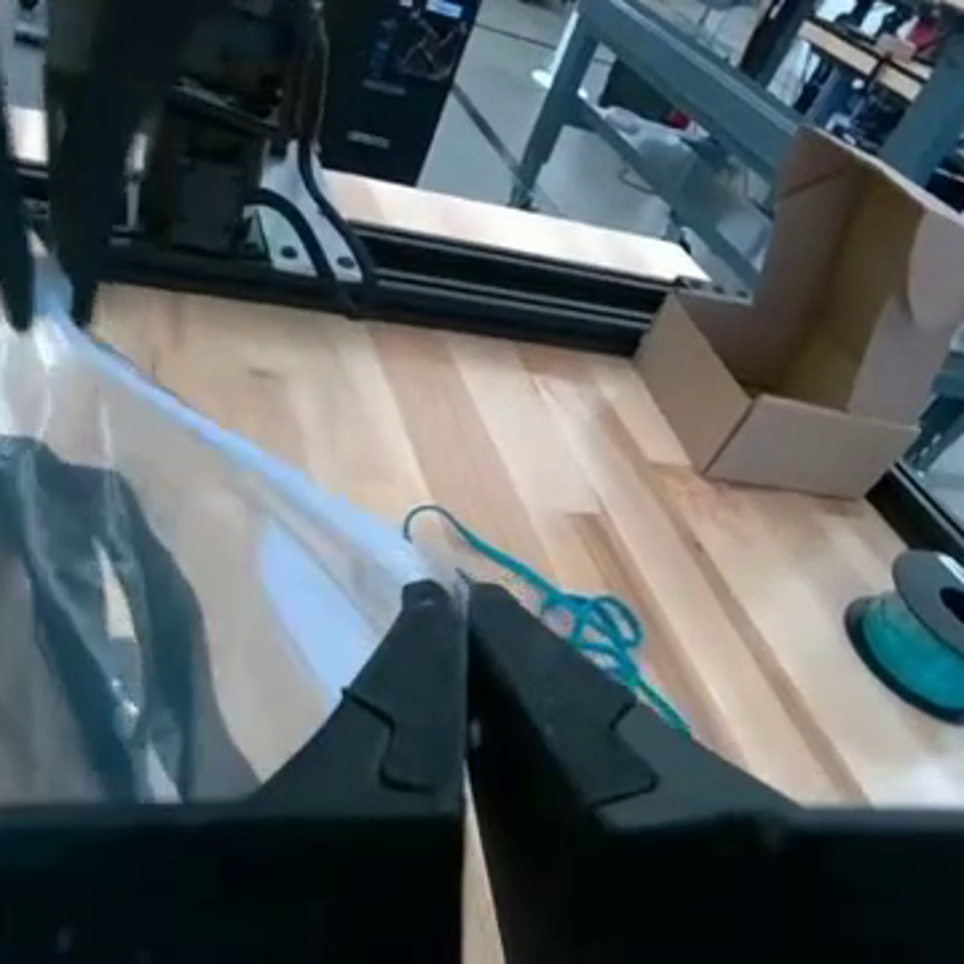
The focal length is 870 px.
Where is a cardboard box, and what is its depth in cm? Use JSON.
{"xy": [785, 376], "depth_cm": 51.5}
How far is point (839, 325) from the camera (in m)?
0.46
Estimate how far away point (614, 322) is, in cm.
50.4
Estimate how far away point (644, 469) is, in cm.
43.1
